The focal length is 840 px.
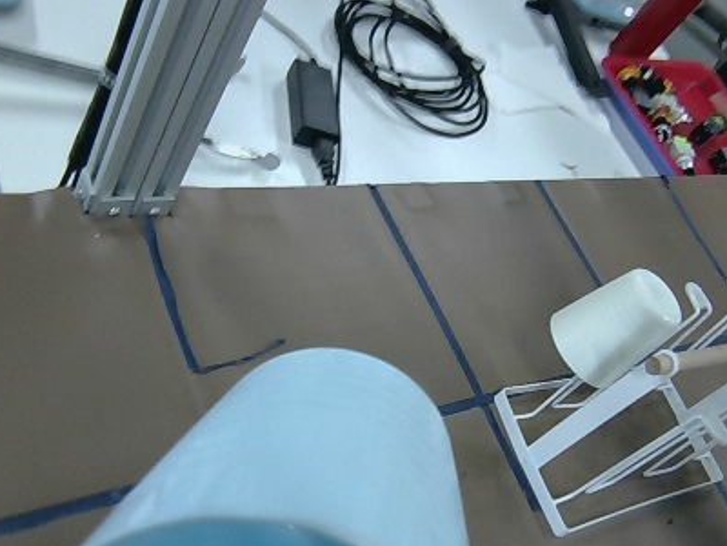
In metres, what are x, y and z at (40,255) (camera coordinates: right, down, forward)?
(-0.224, -0.011, 0.603)

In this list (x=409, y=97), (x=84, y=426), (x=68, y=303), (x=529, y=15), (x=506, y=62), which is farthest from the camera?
(x=529, y=15)

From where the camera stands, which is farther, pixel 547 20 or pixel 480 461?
pixel 547 20

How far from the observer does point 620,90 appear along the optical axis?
1277 mm

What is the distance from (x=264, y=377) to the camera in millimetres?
178

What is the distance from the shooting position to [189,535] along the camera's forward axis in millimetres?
164

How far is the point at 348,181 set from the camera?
36.14 inches

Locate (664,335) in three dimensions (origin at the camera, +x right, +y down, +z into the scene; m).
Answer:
(0.231, 0.048, 0.635)

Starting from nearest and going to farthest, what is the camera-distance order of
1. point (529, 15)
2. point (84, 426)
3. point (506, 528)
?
point (84, 426) → point (506, 528) → point (529, 15)

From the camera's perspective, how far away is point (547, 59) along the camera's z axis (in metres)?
1.285

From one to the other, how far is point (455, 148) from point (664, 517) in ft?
1.675

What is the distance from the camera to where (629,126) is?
1.255 m

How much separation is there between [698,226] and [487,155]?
11.34 inches

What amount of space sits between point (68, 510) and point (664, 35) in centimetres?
118.9

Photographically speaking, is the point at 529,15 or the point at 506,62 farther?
the point at 529,15

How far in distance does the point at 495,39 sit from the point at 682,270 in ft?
1.506

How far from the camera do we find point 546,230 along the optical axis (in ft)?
2.972

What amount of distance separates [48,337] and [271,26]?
0.557m

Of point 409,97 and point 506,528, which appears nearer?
point 506,528

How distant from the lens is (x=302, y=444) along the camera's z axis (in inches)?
5.57

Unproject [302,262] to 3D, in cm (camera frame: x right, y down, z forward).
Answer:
(-5.1, -0.8, 71.5)

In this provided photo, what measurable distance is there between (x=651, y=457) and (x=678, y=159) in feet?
2.078

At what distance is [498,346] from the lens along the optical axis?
767 mm
